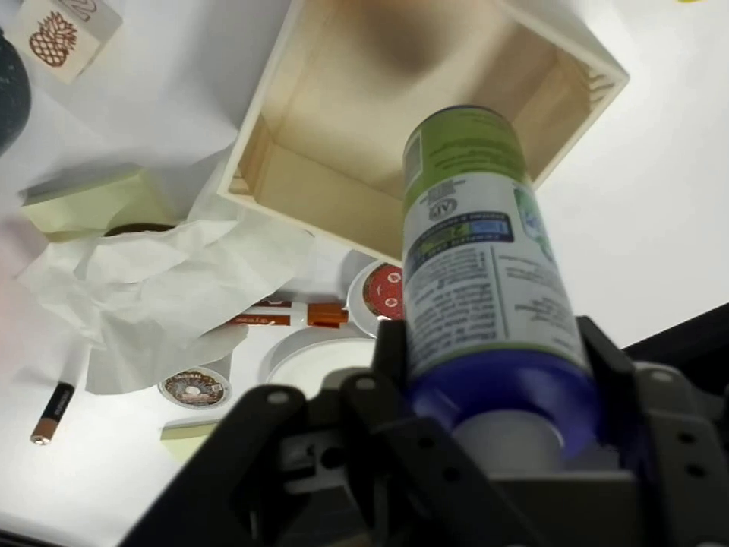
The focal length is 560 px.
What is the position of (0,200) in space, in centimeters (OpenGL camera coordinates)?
(-21.7, 4.3, -34.2)

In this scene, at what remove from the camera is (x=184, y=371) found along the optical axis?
0.376m

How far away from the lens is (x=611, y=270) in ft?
1.198

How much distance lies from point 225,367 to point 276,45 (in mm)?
241

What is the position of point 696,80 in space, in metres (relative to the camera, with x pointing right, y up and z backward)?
(0.169, 0.098, -0.278)

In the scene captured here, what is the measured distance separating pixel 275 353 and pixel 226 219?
0.148 meters

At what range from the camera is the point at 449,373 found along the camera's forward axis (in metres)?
0.124

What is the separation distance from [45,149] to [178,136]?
76 millimetres

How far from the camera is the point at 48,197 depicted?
33.3 cm

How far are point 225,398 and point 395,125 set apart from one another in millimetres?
224

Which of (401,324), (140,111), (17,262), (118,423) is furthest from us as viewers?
(118,423)

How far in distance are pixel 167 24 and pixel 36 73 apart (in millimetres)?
76

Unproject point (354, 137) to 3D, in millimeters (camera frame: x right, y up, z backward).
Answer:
(-5, 73, -300)

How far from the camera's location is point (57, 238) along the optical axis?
0.347m

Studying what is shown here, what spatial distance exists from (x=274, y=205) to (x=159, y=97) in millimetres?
90

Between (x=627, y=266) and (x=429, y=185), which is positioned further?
(x=627, y=266)

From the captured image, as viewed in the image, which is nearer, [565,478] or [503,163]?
[565,478]

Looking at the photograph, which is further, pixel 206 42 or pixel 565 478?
pixel 206 42

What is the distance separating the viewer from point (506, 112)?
28.5cm

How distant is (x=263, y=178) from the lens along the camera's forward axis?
280 mm

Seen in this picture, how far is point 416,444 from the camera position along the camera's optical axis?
0.095 meters

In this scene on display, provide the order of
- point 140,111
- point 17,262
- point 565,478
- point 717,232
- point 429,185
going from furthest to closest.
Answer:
point 17,262, point 717,232, point 140,111, point 429,185, point 565,478

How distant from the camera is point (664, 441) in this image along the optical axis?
0.305 feet
